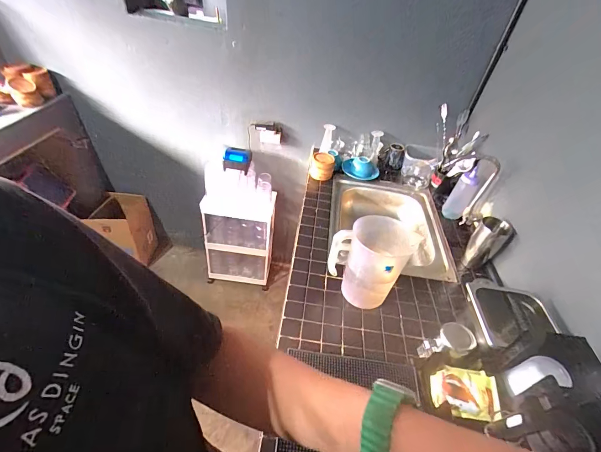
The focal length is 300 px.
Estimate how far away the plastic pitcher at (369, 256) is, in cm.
79.6
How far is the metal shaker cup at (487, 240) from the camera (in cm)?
94.1
